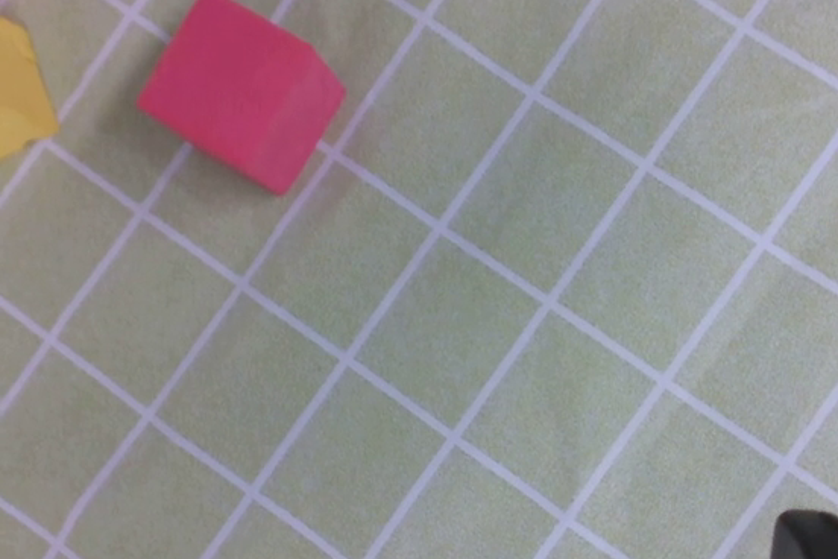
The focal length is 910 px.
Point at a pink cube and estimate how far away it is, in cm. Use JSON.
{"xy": [237, 84], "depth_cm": 24.1}
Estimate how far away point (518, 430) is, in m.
0.259
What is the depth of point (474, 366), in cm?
26.2
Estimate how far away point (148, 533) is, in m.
0.272
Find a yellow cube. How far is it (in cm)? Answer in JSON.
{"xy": [28, 117], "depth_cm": 27.0}
